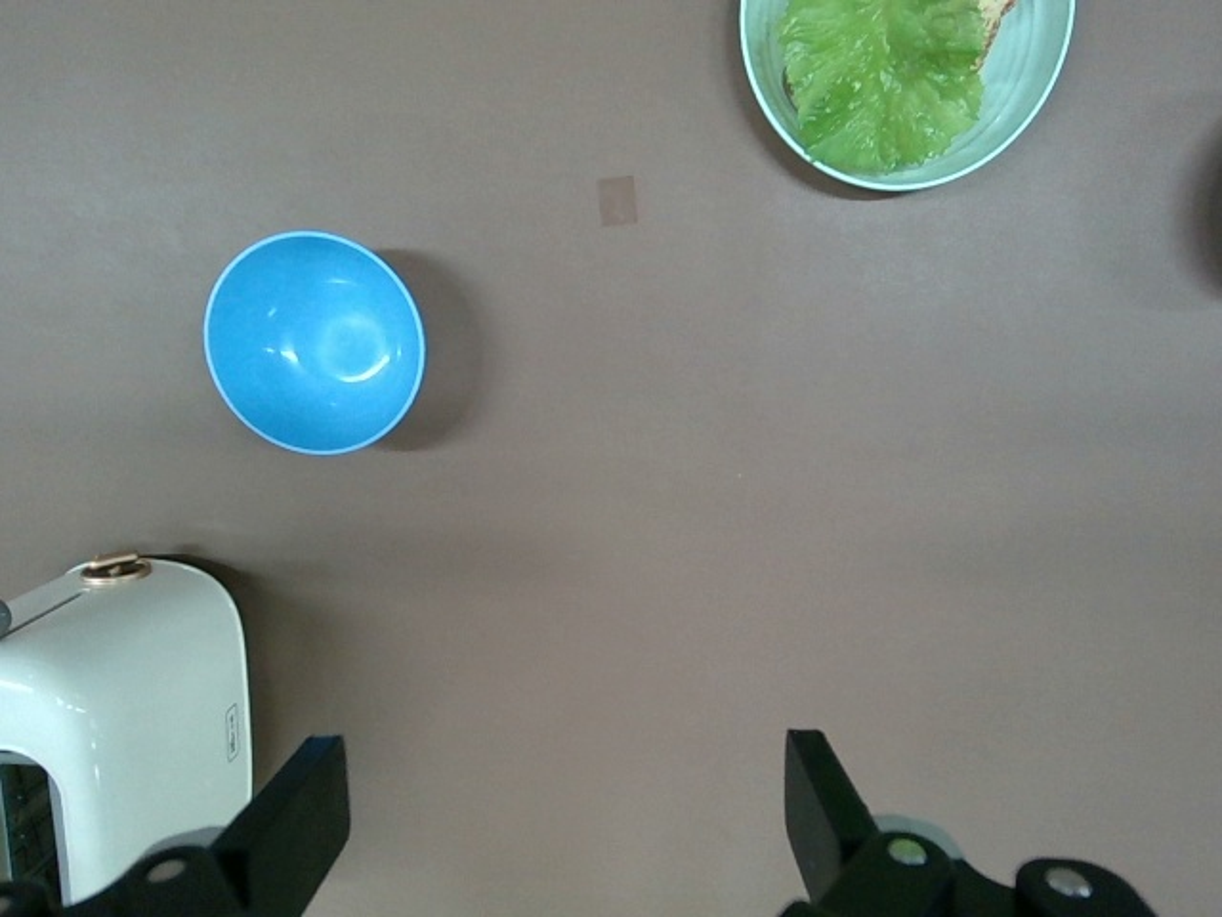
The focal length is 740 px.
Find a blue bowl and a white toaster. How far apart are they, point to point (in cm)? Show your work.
Blue bowl: at (314, 344), depth ≈ 49.3 cm
White toaster: at (113, 719), depth ≈ 40.7 cm
Difference across the image ≈ 23.5 cm
Depth difference = 49.3 − 40.7 = 8.6 cm
Distance = √(difference across the image² + depth difference²) = √(23.5² + 8.6²) = 25.0 cm
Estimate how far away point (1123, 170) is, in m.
0.474
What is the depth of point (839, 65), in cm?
43.4
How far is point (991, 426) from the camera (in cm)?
50.9
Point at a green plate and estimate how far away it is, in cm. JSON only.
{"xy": [1032, 83], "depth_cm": 45.0}
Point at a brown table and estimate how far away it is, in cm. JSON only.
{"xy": [726, 499], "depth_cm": 52.3}
